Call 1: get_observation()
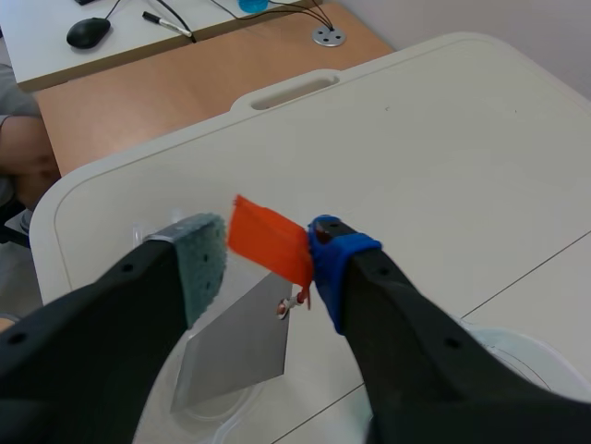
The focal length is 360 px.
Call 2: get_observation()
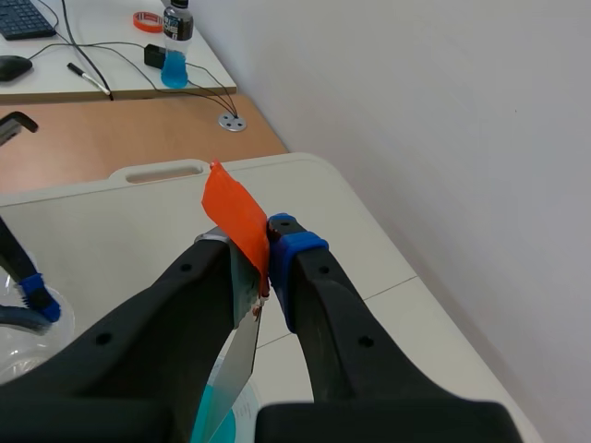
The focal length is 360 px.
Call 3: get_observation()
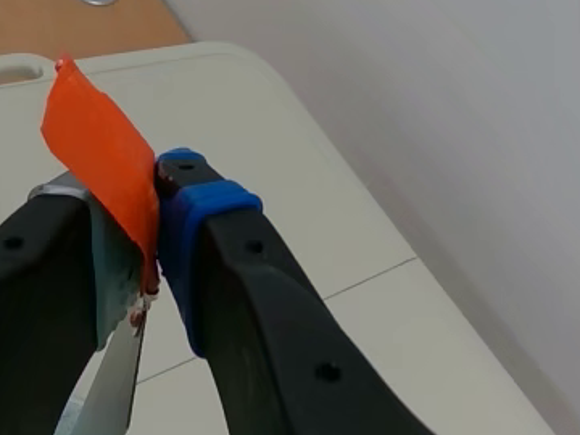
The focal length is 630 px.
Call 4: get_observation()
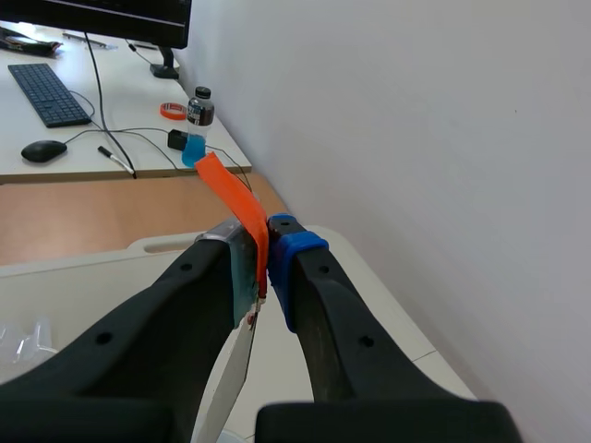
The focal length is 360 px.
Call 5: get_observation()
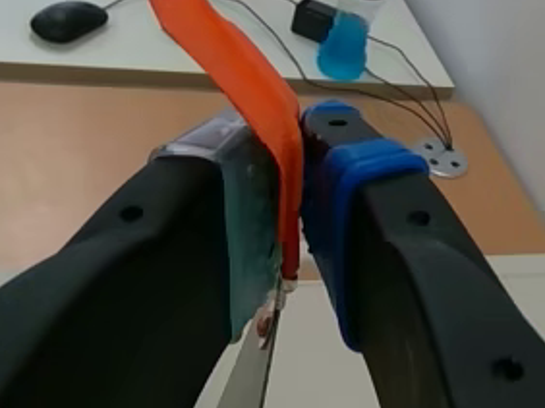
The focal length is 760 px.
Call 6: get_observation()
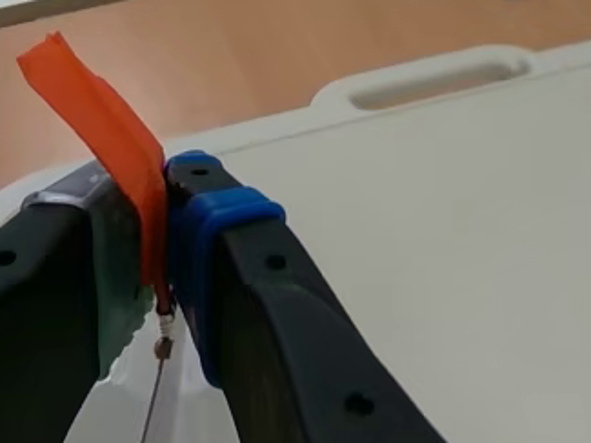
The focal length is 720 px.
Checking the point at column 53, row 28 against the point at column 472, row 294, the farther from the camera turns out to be the point at column 53, row 28.
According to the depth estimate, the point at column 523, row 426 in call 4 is 21.6 inches from the camera.
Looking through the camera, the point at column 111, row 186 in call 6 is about 4.3 inches away.
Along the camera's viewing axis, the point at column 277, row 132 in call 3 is 21.8 inches out.
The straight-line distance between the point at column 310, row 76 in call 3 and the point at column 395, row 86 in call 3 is 5.1 inches.
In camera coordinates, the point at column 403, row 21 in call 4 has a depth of 24.9 inches.
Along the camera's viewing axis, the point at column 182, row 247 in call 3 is 4.2 inches out.
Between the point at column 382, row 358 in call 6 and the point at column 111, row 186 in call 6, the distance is 8.0 inches.
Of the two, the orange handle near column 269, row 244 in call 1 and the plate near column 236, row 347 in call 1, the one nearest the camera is the orange handle.
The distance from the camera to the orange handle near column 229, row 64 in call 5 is 4.3 inches.
